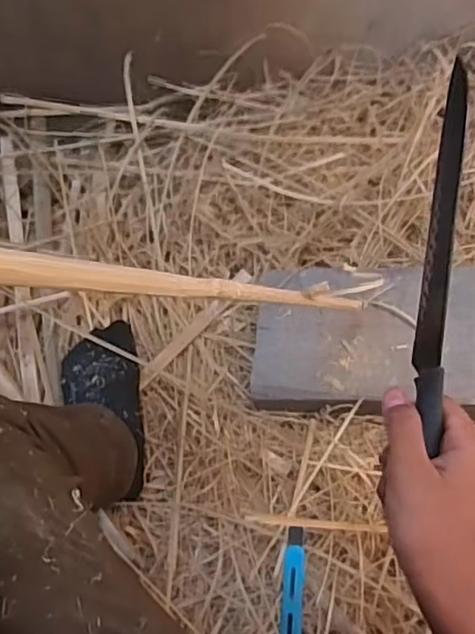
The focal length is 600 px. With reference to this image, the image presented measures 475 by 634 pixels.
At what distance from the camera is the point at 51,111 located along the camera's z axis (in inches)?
39.38

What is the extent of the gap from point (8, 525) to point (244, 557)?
0.429 metres

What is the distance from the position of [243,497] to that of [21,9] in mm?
794

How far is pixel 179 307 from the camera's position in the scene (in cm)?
89.0

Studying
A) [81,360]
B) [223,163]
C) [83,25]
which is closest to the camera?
[81,360]

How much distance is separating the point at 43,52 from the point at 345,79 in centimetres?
47.9

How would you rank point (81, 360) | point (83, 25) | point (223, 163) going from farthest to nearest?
1. point (83, 25)
2. point (223, 163)
3. point (81, 360)

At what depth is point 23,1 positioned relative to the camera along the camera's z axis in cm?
99.0

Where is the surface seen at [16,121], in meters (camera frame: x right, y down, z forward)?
(-0.345, -0.287, 1.022)

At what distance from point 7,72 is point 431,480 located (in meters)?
1.007

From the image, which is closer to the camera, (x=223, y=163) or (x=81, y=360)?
(x=81, y=360)

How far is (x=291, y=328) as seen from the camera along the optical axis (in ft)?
2.517

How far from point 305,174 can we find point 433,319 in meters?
0.531

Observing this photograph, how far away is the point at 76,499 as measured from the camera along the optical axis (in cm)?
35.1

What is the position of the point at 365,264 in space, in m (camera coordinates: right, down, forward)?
(0.177, -0.059, 0.861)

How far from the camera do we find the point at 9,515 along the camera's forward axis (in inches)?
11.95

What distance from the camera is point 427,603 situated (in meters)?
0.339

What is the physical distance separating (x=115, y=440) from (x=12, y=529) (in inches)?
12.84

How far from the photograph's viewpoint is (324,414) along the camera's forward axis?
0.745m

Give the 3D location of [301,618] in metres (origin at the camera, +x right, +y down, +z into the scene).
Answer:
(0.071, 0.332, 0.609)

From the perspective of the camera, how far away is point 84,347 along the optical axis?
797 mm
